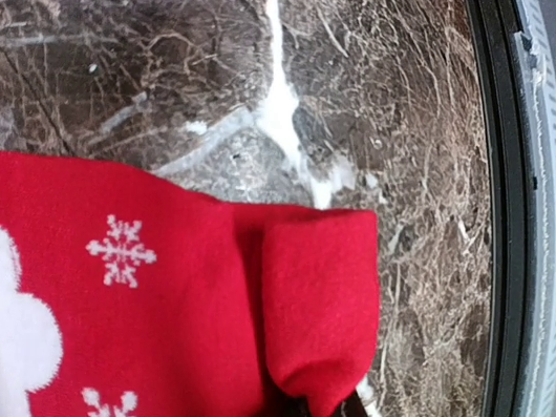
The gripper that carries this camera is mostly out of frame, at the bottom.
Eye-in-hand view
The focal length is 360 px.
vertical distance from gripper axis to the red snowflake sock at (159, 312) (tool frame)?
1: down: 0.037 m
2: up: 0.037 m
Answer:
2: up: 0.037 m
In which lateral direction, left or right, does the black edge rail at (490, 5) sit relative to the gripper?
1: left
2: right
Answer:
2: right
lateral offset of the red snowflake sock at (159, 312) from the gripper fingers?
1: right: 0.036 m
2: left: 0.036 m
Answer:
2: left: 0.036 m
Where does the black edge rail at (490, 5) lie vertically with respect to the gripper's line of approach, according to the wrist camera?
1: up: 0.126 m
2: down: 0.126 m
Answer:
1: up: 0.126 m
